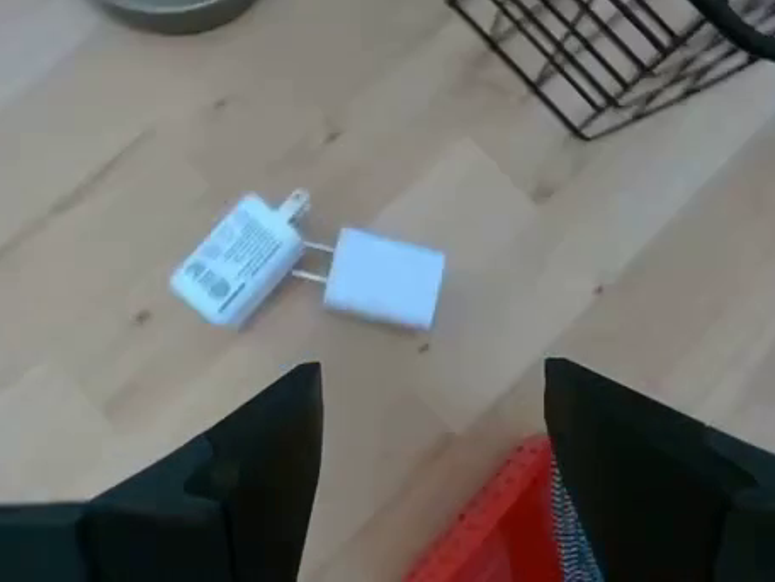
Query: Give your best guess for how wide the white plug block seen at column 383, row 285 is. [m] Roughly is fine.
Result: About 0.04 m.
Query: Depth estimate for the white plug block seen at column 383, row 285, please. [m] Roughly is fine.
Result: About 0.22 m.
